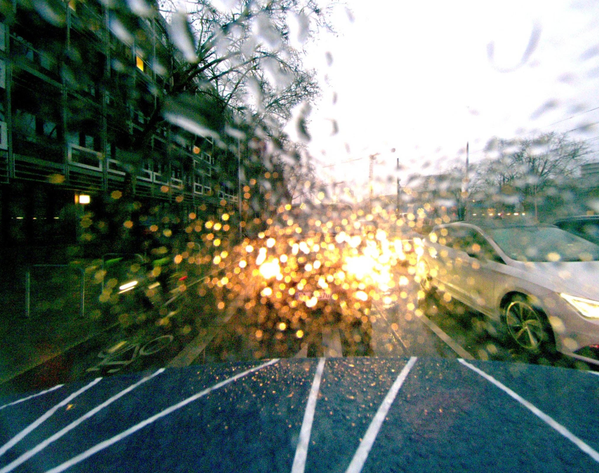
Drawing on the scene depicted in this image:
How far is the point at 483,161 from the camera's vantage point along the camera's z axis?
169 feet

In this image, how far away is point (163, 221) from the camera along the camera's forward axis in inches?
1024

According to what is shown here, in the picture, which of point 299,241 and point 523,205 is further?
point 523,205

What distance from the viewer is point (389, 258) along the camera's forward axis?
955 centimetres

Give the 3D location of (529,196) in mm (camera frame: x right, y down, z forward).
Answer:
(56398, -9723, 60035)

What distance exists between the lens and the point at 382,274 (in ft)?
31.5

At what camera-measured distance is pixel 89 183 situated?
53.7ft

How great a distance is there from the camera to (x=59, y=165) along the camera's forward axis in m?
14.4

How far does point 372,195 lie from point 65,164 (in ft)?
130

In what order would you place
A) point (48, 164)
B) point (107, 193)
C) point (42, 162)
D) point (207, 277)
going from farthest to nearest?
point (107, 193) → point (42, 162) → point (48, 164) → point (207, 277)

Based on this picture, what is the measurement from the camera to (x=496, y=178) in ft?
208

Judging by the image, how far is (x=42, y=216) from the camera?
21.4 m

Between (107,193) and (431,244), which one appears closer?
(431,244)

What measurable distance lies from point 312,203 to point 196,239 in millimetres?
44260

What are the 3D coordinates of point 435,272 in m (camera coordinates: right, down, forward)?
(2.56, 0.66, 4.79)

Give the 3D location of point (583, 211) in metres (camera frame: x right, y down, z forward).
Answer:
(45.12, -3.86, 38.21)

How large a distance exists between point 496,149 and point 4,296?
82297 mm

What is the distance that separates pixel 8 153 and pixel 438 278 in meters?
16.8

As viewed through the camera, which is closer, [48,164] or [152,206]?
[48,164]

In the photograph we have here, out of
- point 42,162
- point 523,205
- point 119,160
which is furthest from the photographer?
point 523,205

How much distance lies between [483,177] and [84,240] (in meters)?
67.5

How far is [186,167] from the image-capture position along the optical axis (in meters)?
30.4

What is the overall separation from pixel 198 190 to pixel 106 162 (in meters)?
15.7
